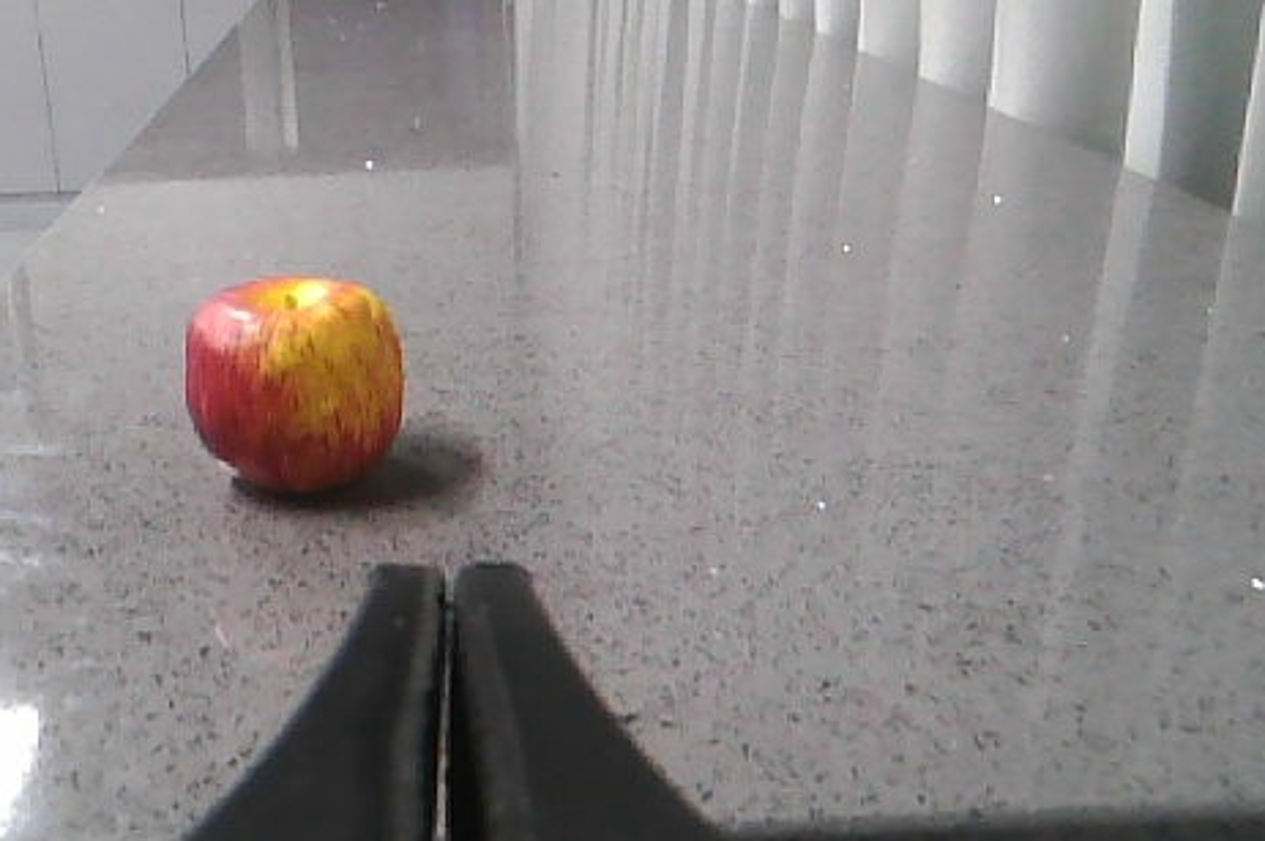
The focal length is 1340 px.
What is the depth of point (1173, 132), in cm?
82.2
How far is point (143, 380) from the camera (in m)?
0.548
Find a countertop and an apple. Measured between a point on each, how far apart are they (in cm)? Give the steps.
Countertop: pixel (810, 536), depth ≈ 40.6 cm
Apple: pixel (296, 383), depth ≈ 41.8 cm
Gap across the image ≈ 16.2 cm
Depth gap = 41.8 - 40.6 = 1.2 cm
Total distance = √(gap across the image² + depth gap²) = √(16.2² + 1.2²) = 16.2 cm
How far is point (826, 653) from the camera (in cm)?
34.8
